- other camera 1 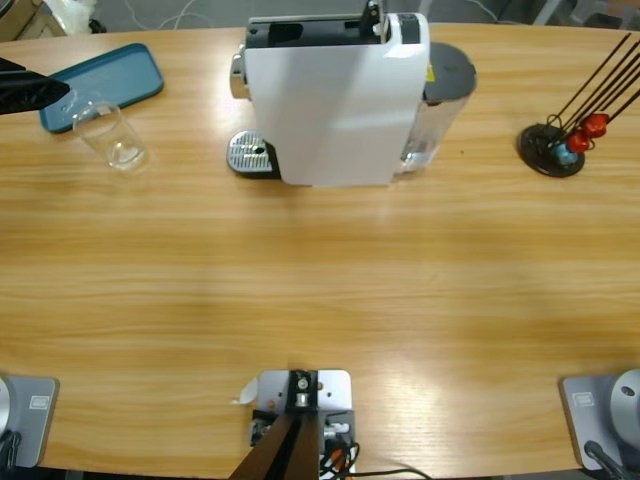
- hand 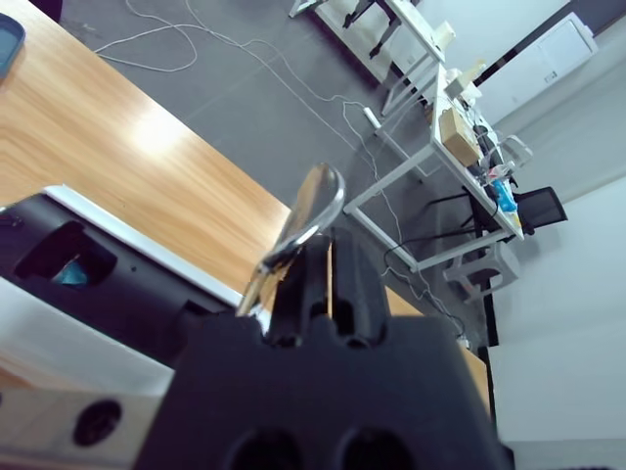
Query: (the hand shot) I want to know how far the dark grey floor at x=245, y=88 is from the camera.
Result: 1.88m
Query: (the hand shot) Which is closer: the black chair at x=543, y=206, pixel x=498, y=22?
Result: The black chair at x=543, y=206
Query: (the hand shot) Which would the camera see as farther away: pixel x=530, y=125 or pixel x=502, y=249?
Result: Pixel x=530, y=125
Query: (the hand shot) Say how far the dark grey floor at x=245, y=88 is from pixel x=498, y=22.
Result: 3.32m
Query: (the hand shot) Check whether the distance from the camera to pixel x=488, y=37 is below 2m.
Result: No
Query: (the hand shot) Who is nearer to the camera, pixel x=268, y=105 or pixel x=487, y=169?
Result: Pixel x=487, y=169
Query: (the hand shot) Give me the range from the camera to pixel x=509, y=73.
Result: 3.52m
